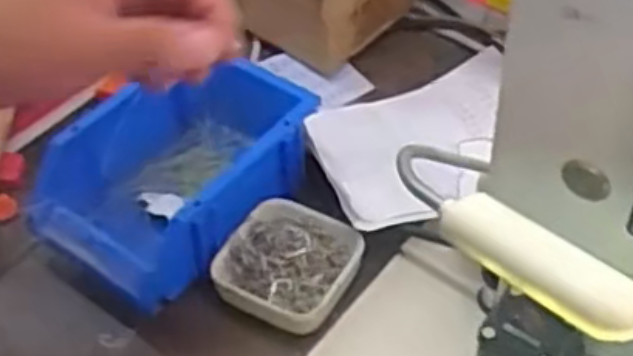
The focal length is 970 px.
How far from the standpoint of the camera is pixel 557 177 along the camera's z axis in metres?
0.409

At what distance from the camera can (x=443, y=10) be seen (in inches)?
33.62

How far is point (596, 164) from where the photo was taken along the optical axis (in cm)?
39.6

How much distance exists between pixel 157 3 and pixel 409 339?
0.958 ft

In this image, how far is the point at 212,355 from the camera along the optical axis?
62.5 centimetres

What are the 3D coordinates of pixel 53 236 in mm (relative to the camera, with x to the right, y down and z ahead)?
(-173, 38, 648)

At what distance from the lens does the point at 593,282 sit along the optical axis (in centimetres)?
32.1

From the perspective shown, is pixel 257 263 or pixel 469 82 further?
pixel 469 82

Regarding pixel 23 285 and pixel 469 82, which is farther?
pixel 469 82

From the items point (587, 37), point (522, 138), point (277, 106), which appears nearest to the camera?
point (587, 37)

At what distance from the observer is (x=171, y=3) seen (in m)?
0.433

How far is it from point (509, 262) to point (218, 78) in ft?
1.344

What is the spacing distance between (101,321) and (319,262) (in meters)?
0.150

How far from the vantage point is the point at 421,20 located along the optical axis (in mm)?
838

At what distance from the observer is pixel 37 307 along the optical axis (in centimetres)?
65.8

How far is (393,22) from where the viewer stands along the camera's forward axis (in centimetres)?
83.4

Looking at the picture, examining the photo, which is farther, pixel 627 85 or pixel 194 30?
pixel 194 30

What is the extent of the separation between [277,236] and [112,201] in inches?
5.04

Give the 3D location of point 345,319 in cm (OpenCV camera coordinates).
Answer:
(1.9, 9.3, 64.0)

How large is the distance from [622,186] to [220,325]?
0.323 m

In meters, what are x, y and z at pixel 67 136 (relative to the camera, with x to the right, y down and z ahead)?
(-0.170, -0.028, 0.666)

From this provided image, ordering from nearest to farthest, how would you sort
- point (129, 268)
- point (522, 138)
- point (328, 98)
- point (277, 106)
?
point (522, 138) → point (129, 268) → point (277, 106) → point (328, 98)

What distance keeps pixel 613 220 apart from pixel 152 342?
34.3 cm
